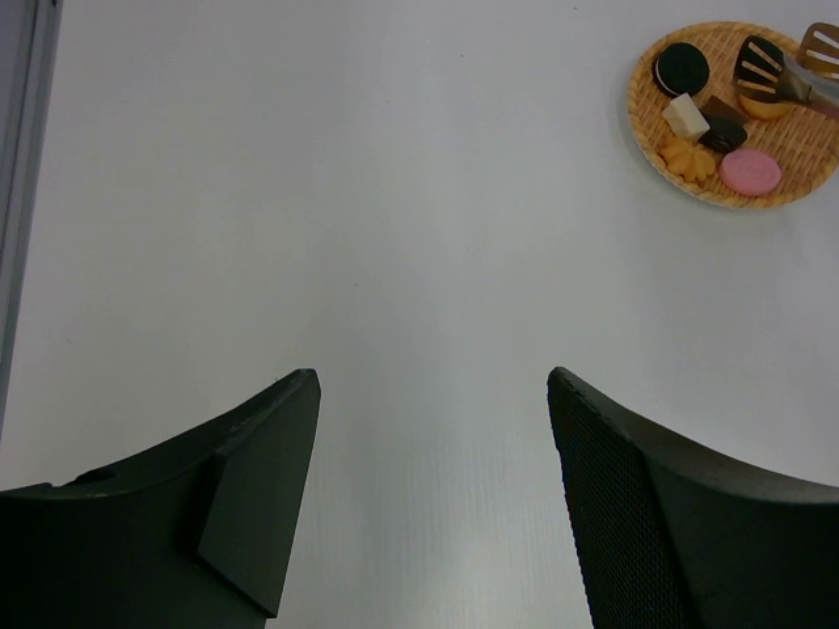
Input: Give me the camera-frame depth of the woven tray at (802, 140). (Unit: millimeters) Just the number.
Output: 413
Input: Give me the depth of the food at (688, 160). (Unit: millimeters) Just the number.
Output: 392
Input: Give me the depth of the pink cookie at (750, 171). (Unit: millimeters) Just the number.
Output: 397
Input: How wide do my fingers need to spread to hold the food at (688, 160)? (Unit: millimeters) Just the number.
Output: 28
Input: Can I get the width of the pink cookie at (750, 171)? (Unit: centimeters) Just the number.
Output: 4.3
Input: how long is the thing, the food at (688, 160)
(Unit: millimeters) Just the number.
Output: 42
